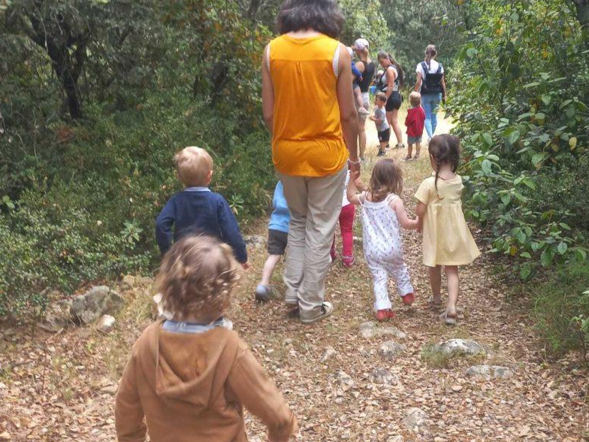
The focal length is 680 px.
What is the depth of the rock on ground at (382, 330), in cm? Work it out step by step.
Opposite edges: (359, 333), (405, 333)
True span ≈ 32.1 cm
Span in pixels = 405 - 359 = 46 px
Depth = focal length * true span / span in pixels = 680 * 32.1 / 46 = 474.5 cm
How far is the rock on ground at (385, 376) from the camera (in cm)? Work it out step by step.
Opposite edges: (371, 374), (399, 379)
True span ≈ 17.4 cm
Span in pixels = sqrt((399 - 371)^2 + (379 - 374)^2) = 28 px
Depth = focal length * true span / span in pixels = 680 * 17.4 / 28 = 422.6 cm
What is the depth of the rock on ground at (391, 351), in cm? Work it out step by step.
Opposite edges: (377, 350), (404, 350)
True span ≈ 17.9 cm
Span in pixels = 404 - 377 = 27 px
Depth = focal length * true span / span in pixels = 680 * 17.9 / 27 = 450.8 cm
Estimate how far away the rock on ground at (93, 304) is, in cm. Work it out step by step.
Opposite edges: (70, 313), (120, 294)
True span ≈ 39.2 cm
Span in pixels = sqrt((120 - 70)^2 + (313 - 294)^2) = 53 px
Depth = focal length * true span / span in pixels = 680 * 39.2 / 53 = 502.9 cm
